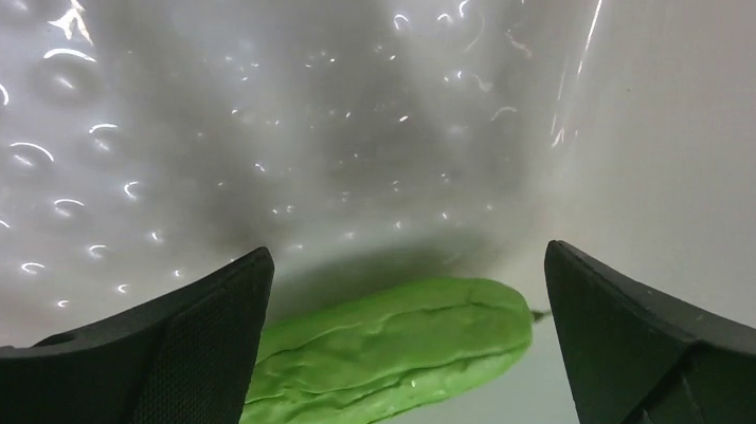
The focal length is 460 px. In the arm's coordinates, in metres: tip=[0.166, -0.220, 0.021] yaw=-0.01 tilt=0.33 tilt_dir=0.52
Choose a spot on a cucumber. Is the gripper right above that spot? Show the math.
Cucumber: at (370, 360)
Spot straight below the gripper: (398, 224)
Offset right in the image ≈ -0.019 m
Offset up in the image ≈ -0.024 m
Image right, in the arm's axes = (cos(yaw), sin(yaw)) = (cos(-0.01), sin(-0.01)) = (1.000, -0.010)
Image up, in the arm's axes = (-sin(yaw), cos(yaw)) = (0.010, 1.000)
Move = offset right * image right + offset up * image up = -0.019 * (1.000, -0.010) + (-0.024) * (0.010, 1.000) = (-0.019, -0.024) m
Target = tip + move = (0.166, -0.220) + (-0.019, -0.024) = (0.147, -0.244) m
Distance to move = sqrt((-0.019)^2 + (-0.024)^2) = 0.031 m
Lined up (within 0.02 m)? 0.031 >= 0.02, so no
